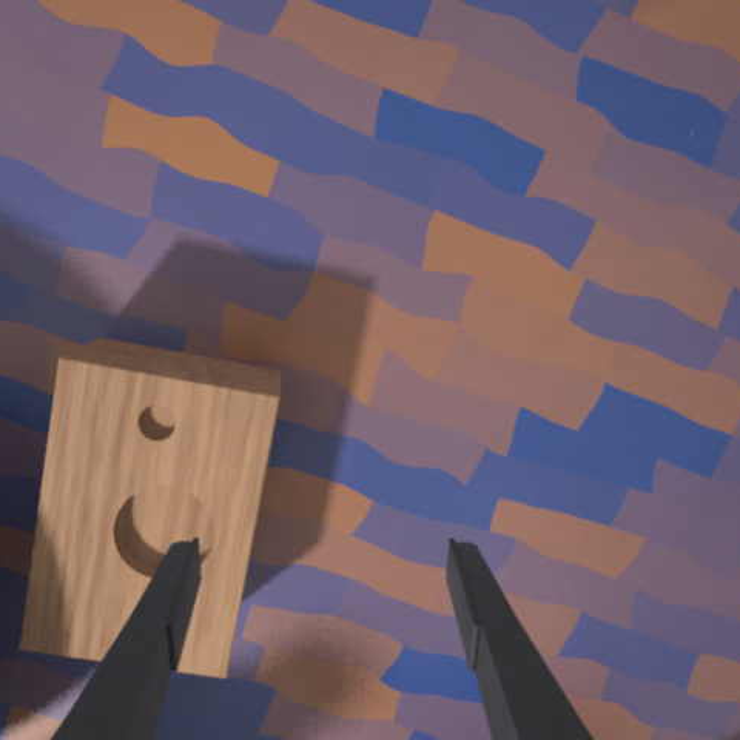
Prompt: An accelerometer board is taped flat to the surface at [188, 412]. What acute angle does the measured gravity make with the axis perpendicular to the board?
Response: 0 degrees.

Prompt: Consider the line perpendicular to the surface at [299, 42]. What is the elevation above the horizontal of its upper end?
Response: 90 degrees.

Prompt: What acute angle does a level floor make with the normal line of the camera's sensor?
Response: 78 degrees.

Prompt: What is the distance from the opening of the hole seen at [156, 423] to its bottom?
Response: 0.005 m.

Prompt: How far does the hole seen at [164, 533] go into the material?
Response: 0.007 m.

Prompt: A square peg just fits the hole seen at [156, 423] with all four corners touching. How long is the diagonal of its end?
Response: 0.012 m.

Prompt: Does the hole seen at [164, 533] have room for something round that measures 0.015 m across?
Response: Yes.

